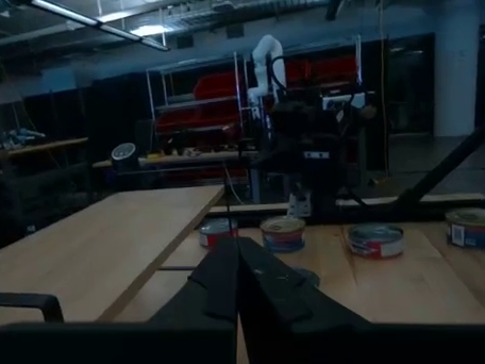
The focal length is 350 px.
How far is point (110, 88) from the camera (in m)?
4.15
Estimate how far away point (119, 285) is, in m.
0.26
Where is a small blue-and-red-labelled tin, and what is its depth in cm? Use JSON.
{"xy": [477, 225], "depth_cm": 53.0}
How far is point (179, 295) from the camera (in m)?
0.07
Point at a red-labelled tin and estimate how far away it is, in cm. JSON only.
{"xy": [214, 230], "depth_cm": 68.7}
